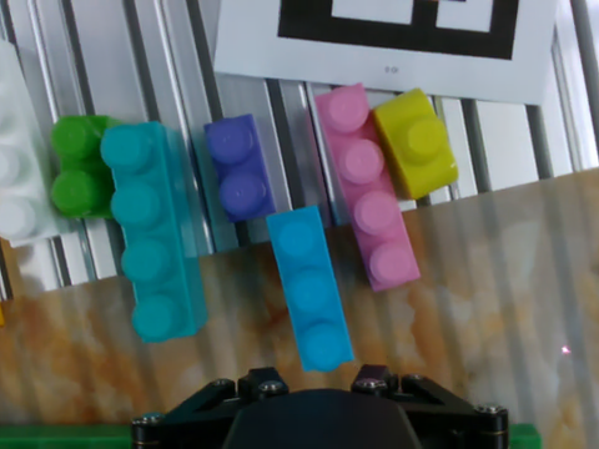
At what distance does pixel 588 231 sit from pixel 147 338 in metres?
0.282

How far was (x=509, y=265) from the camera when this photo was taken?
363 mm

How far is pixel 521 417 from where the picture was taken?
0.368 m

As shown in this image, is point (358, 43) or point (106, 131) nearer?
point (106, 131)

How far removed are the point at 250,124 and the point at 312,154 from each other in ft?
0.155

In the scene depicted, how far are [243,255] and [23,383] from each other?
0.558 feet

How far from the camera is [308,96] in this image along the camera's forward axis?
1.201 ft

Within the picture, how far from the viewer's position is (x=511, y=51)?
0.356 m

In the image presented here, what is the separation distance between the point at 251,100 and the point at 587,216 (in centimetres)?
23.0

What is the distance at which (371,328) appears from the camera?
0.369m

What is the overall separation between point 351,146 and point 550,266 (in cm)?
15.6

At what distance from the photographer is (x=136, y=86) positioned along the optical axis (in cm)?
37.0

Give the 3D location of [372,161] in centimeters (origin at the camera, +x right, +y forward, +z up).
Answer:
(4.2, 32.6, 3.7)

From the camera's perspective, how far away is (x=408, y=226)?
1.197ft

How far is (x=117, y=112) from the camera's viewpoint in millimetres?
372

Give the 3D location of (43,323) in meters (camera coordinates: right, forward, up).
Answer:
(-0.169, 0.379, -0.065)

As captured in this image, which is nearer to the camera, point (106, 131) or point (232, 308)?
point (106, 131)

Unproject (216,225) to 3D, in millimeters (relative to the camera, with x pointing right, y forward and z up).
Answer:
(-54, 372, 0)

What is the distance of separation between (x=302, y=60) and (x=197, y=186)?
0.106 meters

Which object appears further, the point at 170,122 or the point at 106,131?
the point at 170,122

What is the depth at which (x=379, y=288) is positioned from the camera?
0.350 meters
